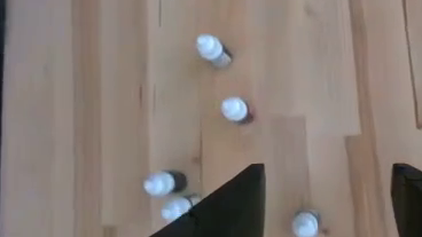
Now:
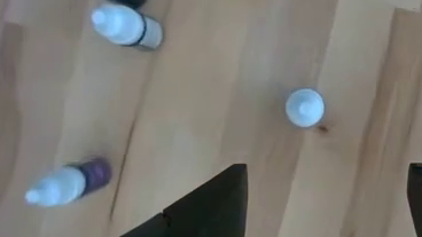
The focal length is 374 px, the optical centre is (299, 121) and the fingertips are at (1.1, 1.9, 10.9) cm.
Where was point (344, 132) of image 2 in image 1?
[339, 228]
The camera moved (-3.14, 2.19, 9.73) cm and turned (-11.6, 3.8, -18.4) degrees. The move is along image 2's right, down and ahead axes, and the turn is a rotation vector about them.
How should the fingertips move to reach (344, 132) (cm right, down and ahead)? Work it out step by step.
Same point in image 1: (339, 228)
Lens distortion: small
Corrected for the turn = (339, 228) rotated by (11.6, -3.8, 18.4) degrees = (291, 154)
Shift in x = 291 - 344 = -53 px
Pixels from centre = 291 - 299 = -8 px
Depth = (focal length * move right - pixels from centre * move ahead) / shift = (374 * (-3.14) - (-8) * 9.73) / (-53) = (-1174.36 - (-77.84)) / (-53) = -1096.52 / (-53) = 20.7 cm
Right of the camera = (x - centre x) * depth / focal length = (344 - 299) * 20.7 / 374 = 2.5 cm
Down from the camera = (y - centre y) * depth / focal length = (132 - 121) * 20.7 / 374 = 0.6 cm
From the fingertips = (right, down, depth) - fingertips = (2.5, 0.6, 20.7) - (1.1, 1.9, 10.9) = (1.4, -1.3, 9.8) cm
Is that point where the fingertips would close? no
